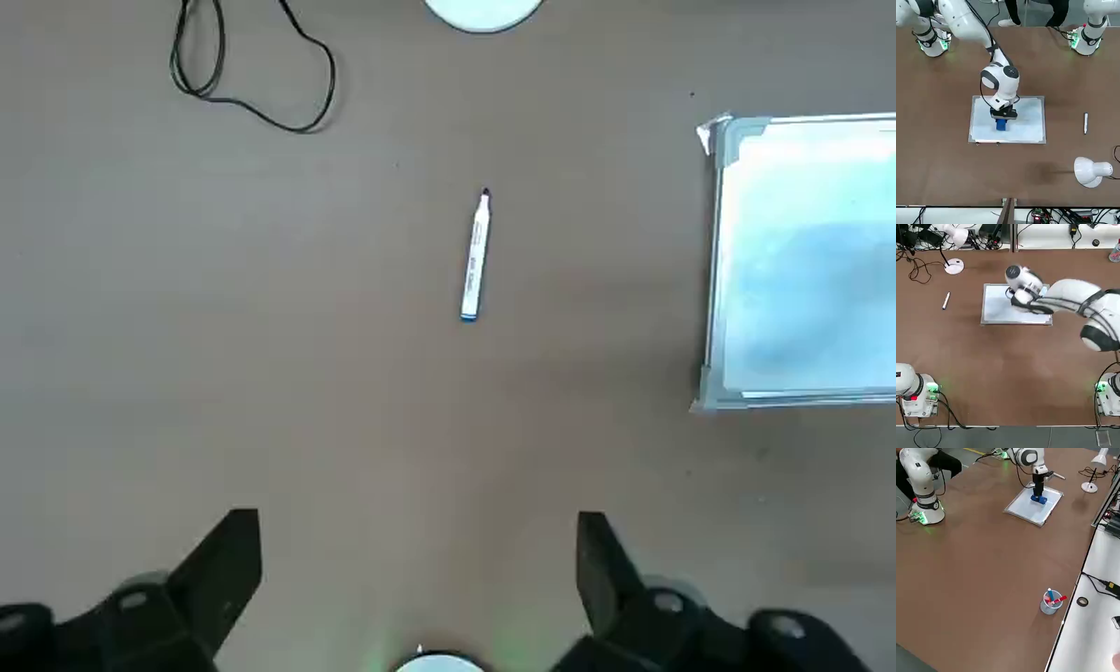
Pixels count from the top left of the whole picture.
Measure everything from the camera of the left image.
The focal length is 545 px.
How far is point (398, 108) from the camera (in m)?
0.544
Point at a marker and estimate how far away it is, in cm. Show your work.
Pixel: (477, 256)
Edge pixels: (468, 322), (485, 189)
Size in the image = √((485 - 468)² + (322 - 189)²) = 134 px
Real size ≈ 13.8 cm
Depth = focal length × real size / size in the image = 545 × 13.8 / 134 = 56.1 cm
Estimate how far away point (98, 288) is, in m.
0.587
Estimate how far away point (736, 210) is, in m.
0.550
